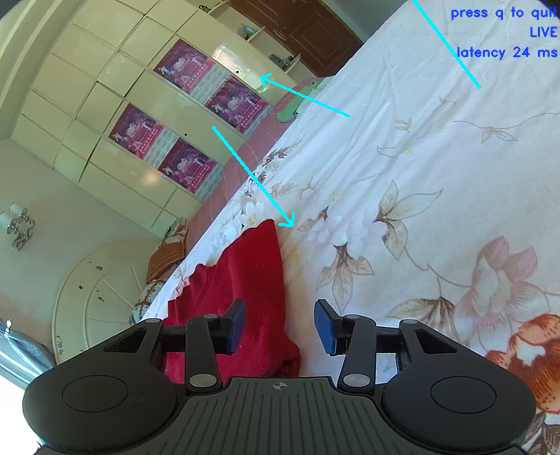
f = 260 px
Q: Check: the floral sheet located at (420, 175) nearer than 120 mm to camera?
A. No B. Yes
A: A
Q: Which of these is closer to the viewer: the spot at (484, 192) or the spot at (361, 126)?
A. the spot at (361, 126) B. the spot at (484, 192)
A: B
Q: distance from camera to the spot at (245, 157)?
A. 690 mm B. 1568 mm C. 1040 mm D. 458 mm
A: B
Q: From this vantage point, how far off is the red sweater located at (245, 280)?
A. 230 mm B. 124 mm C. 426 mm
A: A
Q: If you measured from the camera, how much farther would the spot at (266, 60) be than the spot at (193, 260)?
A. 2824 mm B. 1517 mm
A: B
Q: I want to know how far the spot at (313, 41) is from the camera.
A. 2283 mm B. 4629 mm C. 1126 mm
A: A
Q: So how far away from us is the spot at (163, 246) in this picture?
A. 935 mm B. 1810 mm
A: B
